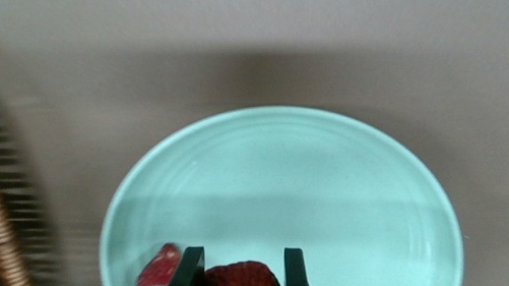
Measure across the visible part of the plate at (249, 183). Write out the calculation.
Physical size ≈ 18.1 cm
Edges: (112, 202), (458, 226)
Size in the image = √((458 - 112)² + (226 - 202)²) = 347 px
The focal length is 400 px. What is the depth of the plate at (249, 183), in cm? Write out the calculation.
Depth = focal length × physical size / size in the image = 400 × 18.1 / 347 = 20.9 cm
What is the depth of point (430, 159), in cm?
21.9
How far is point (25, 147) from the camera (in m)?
0.225
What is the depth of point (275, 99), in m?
0.212
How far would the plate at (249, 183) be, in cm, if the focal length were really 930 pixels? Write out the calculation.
Depth = focal length × physical size / size in the image = 930 × 18.1 / 347 = 48.5 cm
